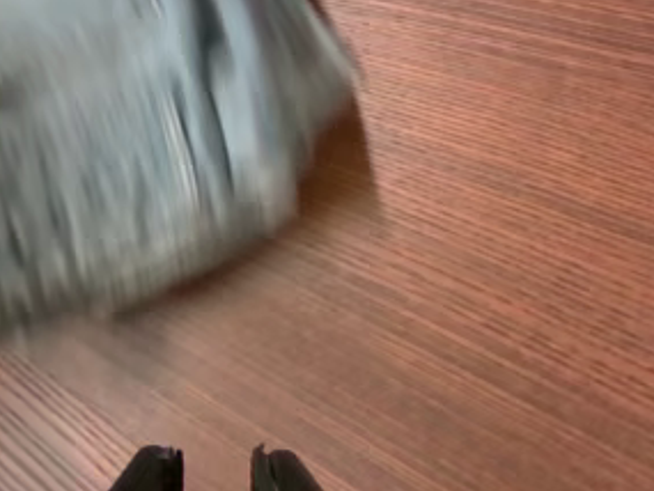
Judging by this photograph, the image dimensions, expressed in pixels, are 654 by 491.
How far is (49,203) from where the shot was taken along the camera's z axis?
313 millimetres

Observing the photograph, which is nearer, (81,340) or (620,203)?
(620,203)

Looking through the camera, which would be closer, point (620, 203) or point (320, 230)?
point (620, 203)

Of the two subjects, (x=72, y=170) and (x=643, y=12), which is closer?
(x=643, y=12)

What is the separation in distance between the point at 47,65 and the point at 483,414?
0.232 meters

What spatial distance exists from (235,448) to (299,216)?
10.7 cm

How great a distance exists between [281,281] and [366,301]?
0.129 feet

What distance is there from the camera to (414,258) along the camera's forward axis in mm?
302

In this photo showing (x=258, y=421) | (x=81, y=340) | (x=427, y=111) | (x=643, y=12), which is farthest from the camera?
(x=81, y=340)

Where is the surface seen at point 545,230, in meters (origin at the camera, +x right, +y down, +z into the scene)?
(0.077, -0.006, 0.284)

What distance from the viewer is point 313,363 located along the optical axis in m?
0.318

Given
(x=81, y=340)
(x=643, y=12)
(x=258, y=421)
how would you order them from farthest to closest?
(x=81, y=340), (x=258, y=421), (x=643, y=12)

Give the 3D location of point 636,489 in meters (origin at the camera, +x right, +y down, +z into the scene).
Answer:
(0.102, 0.081, 0.270)

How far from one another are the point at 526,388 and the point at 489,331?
2.4cm

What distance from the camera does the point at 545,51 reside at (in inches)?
11.23

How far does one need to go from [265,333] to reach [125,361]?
0.261ft

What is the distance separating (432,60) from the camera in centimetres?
30.2

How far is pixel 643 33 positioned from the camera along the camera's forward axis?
0.273 m

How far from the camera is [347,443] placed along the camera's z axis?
0.311m

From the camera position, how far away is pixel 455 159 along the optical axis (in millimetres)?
297

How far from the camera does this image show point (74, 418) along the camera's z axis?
0.370m

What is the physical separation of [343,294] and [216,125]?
3.43 inches

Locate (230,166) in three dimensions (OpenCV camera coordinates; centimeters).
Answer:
(-4.0, -3.2, 30.0)
